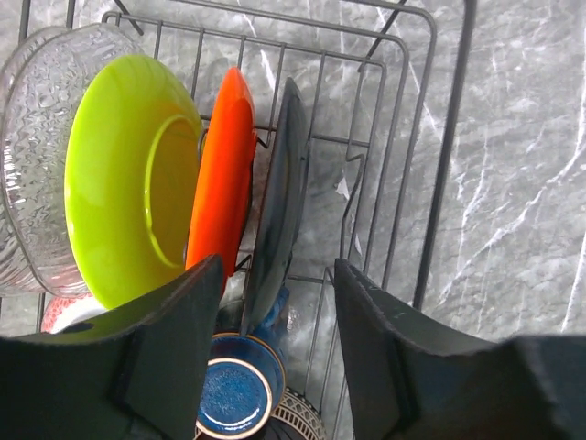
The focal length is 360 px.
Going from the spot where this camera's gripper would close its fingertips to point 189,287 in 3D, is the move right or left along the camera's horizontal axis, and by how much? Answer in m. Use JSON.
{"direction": "left", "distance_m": 0.024}

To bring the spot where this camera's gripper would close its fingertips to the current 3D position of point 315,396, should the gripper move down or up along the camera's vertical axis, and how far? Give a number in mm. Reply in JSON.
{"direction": "down", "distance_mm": 134}

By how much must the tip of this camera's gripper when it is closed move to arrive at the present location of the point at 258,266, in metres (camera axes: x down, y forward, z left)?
(0.004, 0.028, 0.010)

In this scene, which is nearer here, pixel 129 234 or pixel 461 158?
pixel 129 234

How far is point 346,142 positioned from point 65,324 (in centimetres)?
23.6

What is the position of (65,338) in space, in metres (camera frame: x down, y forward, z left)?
(0.020, 0.062, 0.040)

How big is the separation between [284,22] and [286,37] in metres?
0.011

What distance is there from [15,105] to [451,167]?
0.287 meters

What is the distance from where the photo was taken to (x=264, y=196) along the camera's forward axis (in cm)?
17.4

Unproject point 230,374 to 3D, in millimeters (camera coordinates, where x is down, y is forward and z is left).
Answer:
(85, 200, 34)

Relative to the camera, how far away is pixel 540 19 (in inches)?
11.14

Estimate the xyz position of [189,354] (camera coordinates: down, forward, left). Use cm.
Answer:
(3.7, 10.1, 2.9)

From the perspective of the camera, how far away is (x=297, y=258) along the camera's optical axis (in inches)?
11.78

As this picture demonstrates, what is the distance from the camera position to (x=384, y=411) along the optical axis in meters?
0.069

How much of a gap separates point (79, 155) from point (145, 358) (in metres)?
0.108

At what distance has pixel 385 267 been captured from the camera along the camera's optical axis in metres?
0.300

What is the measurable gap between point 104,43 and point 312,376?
0.281 meters

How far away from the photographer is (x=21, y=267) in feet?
0.523

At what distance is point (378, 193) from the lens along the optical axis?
0.282 metres

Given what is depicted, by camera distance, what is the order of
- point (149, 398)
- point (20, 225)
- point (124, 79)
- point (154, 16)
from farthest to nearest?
point (154, 16) > point (124, 79) > point (20, 225) > point (149, 398)

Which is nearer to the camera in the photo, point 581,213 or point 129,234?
point 129,234

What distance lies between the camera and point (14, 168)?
141mm

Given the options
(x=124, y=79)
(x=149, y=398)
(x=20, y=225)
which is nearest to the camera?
(x=149, y=398)

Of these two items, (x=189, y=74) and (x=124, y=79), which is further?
(x=189, y=74)

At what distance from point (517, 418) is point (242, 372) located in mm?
186

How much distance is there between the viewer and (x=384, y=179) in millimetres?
290

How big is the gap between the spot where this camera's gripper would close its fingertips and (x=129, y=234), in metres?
0.073
